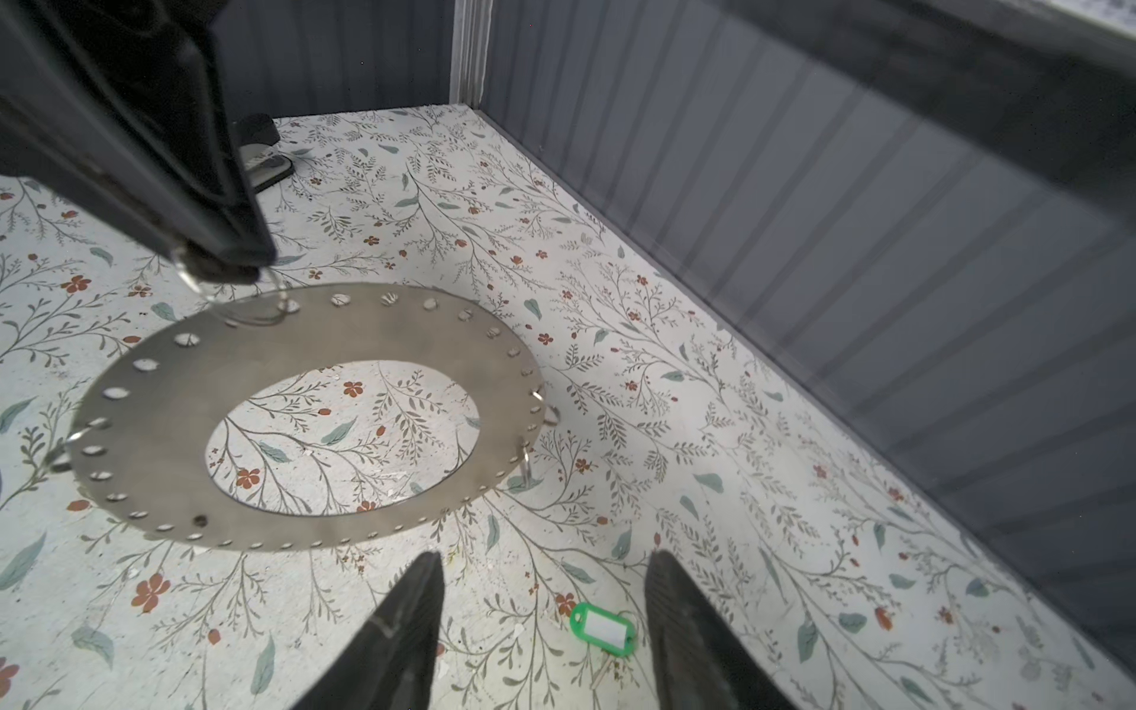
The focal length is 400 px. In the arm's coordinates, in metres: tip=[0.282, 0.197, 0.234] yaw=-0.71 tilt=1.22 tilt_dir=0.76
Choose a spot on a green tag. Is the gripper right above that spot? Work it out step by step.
Green tag: at (602, 628)
Spot straight below the gripper: (448, 676)
Offset right in the image ≈ 0.105 m
Offset up in the image ≈ 0.027 m
Image right, in the arm's axes = (cos(yaw), sin(yaw)) = (cos(-0.71), sin(-0.71)) = (0.758, -0.652)
Image up, in the arm's axes = (-sin(yaw), cos(yaw)) = (0.652, 0.758)
Move = offset right × image right + offset up × image up = 0.105 × (0.758, -0.652) + 0.027 × (0.652, 0.758) = (0.097, -0.048) m
New position = tip + move = (0.282, 0.197) + (0.097, -0.048) = (0.379, 0.149) m
Distance to move = √(0.097² + (-0.048)²) = 0.108 m
Lined up (within 0.02 m)? 0.108 ≥ 0.02, so no
